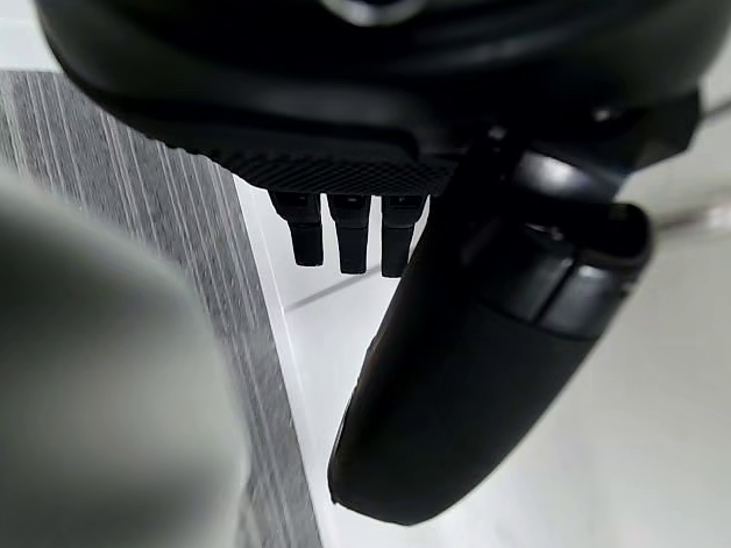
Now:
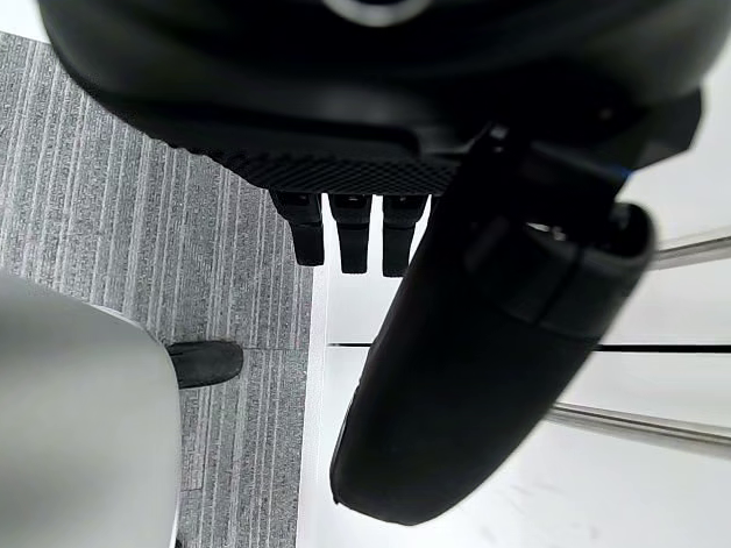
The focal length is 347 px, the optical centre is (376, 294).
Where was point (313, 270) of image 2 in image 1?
[249, 241]
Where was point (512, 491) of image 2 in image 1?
hidden
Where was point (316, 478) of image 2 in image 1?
[312, 437]
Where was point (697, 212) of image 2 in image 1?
hidden
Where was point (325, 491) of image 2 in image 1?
[323, 445]
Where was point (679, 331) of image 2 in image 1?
hidden
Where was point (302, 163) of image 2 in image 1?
on the gripper
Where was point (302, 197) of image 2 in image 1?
on the gripper
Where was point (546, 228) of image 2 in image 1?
on the gripper
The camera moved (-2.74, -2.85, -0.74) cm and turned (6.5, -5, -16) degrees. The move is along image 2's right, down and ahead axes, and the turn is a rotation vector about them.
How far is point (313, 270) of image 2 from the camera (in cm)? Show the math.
Same point in image 1: (249, 241)
Lens distortion: small
With the camera's turn undone = (249, 241) rotated by (-6.5, 5, 16) degrees = (297, 254)
Shift in x = 297 − 313 = -16 px
Pixels from centre = 297 − 376 = -79 px
Depth = (focal length × move right − pixels from centre × move ahead) ÷ shift = (347 × (-2.74) − (-79) × (-0.74)) ÷ (-16) = (-950.78 − 58.46) ÷ (-16) = -1009.24 ÷ (-16) = 63.1 cm
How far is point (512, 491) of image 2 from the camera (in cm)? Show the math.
Same point in image 1: hidden, so can't triangulate
Depth ≈ 19.9 cm
